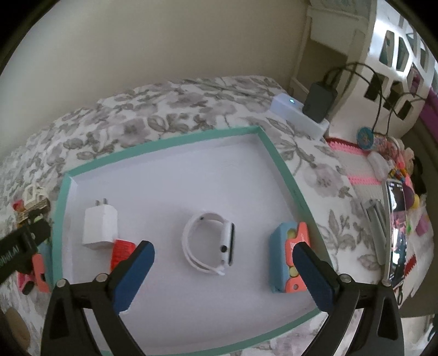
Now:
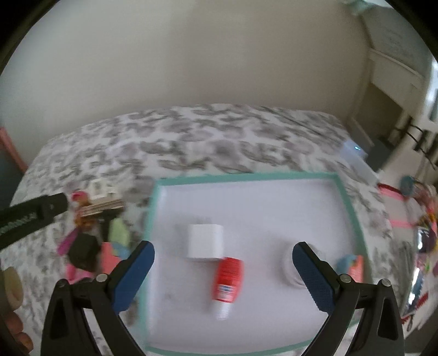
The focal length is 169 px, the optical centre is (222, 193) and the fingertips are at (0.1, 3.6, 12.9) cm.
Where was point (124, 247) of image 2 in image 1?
[43, 243]
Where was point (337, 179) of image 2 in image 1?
[261, 132]
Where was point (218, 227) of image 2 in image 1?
[109, 207]
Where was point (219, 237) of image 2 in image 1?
[108, 218]
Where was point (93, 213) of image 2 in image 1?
[25, 217]
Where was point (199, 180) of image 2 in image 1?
[100, 162]
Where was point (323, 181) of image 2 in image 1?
[243, 138]
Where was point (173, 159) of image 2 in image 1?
[88, 149]
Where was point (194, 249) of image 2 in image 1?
[86, 234]
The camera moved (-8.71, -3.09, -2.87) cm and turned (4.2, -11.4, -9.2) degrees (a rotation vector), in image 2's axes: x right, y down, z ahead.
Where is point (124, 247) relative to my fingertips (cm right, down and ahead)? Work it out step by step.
Same point in image 1: (43, 243)
Lens distortion: too large to triangulate
Depth ≈ 18.5 cm
Right of the camera ≈ -12.6 cm
Down from the camera ≈ 7.0 cm
Offset = (right, down, depth) - fingertips = (-12.6, 7.0, 18.5) - (0.1, 3.6, 12.9) = (-12.7, 3.4, 5.6) cm
Is that point where the fingertips would close? no
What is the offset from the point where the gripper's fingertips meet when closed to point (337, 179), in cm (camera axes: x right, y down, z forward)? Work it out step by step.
Same point in image 1: (261, 132)
Lens distortion: too large to triangulate
Depth ≈ 23.4 cm
Right of the camera ≈ 19.3 cm
Down from the camera ≈ -2.2 cm
Offset = (right, down, depth) - fingertips = (19.3, -2.2, 23.4) - (0.1, 3.6, 12.9) = (19.2, -5.8, 10.5) cm
Is that point where the fingertips would close? no
